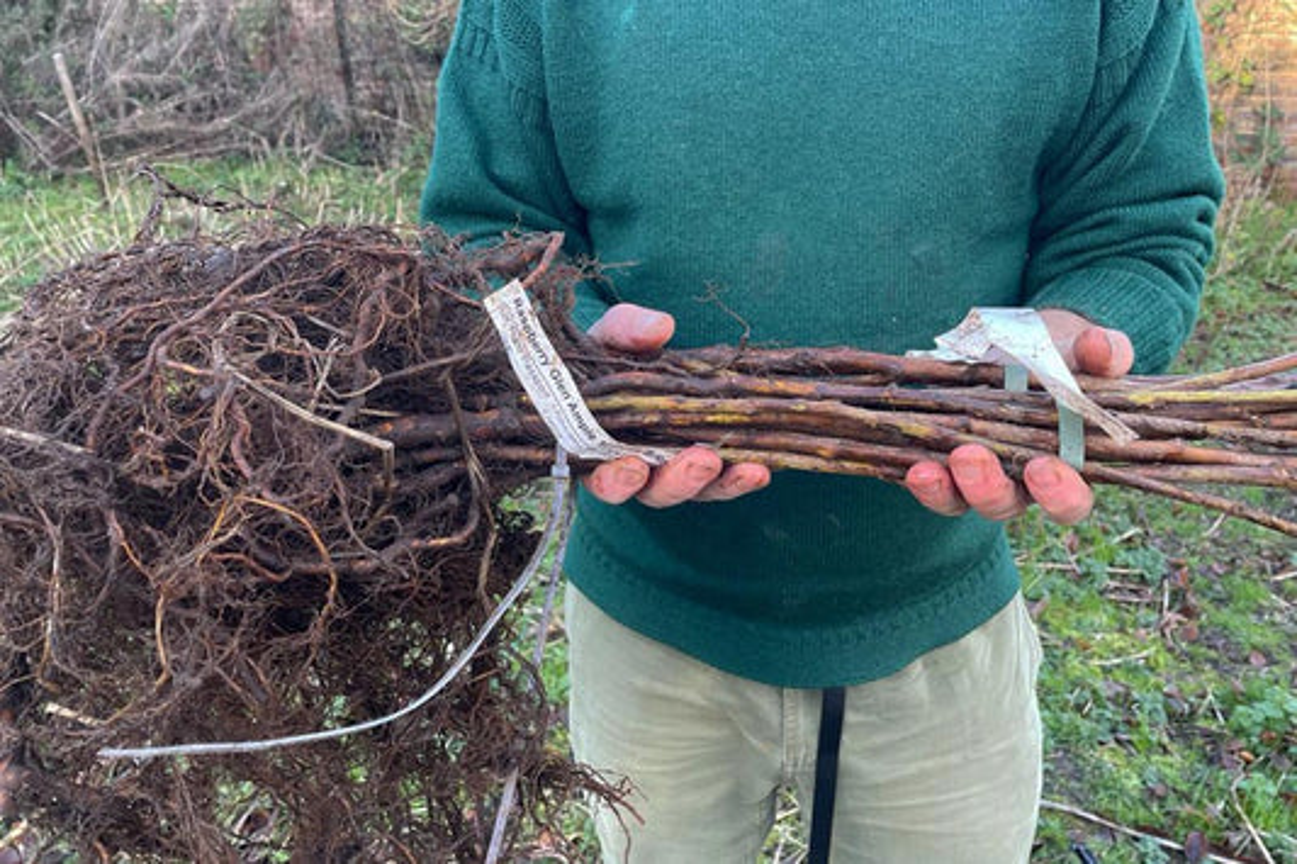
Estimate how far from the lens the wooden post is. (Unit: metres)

4.16

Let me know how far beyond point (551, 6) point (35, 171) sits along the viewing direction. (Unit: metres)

3.82

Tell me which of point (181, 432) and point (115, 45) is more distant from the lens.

point (115, 45)

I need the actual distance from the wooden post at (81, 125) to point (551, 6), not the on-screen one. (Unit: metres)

3.33

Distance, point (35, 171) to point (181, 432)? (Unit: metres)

4.56

